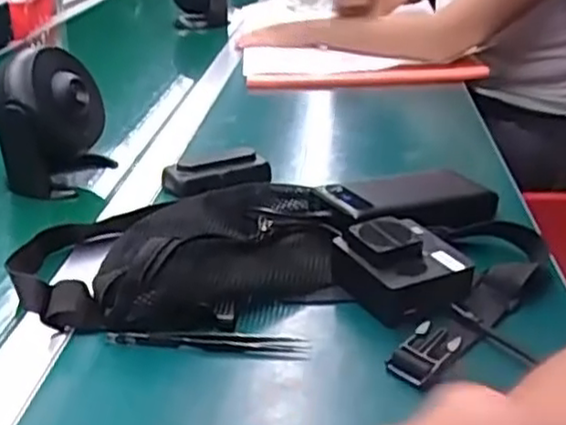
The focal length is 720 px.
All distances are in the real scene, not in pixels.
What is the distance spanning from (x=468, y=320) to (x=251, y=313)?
14.8cm

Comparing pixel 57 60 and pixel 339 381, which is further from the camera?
pixel 57 60

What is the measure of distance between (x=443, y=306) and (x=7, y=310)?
1.009 ft

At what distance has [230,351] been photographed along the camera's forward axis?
460mm

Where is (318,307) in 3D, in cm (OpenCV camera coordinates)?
(2.5, 6.7, 50.7)

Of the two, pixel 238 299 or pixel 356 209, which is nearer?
pixel 238 299

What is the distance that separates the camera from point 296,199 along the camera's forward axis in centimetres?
62.7

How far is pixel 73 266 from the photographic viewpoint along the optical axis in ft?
1.945

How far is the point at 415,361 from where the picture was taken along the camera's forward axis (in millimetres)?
435

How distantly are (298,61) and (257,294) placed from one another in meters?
0.770

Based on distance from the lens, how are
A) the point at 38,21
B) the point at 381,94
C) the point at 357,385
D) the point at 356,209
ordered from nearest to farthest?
1. the point at 357,385
2. the point at 356,209
3. the point at 381,94
4. the point at 38,21

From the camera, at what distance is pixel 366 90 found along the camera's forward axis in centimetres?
105.4

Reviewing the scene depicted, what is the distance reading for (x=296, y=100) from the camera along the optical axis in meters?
1.038

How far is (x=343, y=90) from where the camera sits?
1042mm

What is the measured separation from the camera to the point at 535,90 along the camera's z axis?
1263mm

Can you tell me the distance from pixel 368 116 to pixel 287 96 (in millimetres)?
133

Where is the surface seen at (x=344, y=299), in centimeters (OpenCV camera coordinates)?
(4.4, 6.2, 51.8)

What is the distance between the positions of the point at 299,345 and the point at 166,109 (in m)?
0.970

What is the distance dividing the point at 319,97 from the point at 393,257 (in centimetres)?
57.9

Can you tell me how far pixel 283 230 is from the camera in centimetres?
58.4

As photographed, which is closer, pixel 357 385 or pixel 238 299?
pixel 357 385

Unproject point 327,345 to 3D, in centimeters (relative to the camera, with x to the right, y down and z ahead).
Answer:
(2.9, 8.7, 47.1)

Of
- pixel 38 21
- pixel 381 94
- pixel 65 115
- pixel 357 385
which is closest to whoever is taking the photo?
pixel 357 385
